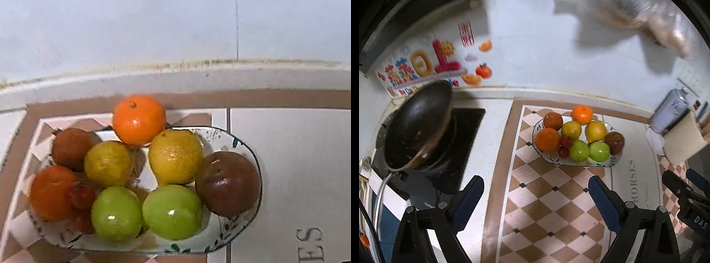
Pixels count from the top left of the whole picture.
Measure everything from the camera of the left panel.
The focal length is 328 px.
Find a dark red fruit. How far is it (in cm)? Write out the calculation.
Pixel: (225, 183)
Edges: (196, 175), (259, 193)
Size in pixels = sqrt((259 - 196)^2 + (193 - 175)^2) = 66 px
Real size ≈ 6.5 cm
Distance = focal length * real size / size in pixels = 328 * 6.5 / 66 = 32.3 cm
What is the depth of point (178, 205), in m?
0.31
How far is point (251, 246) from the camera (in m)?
0.34
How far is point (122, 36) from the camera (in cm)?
39.3
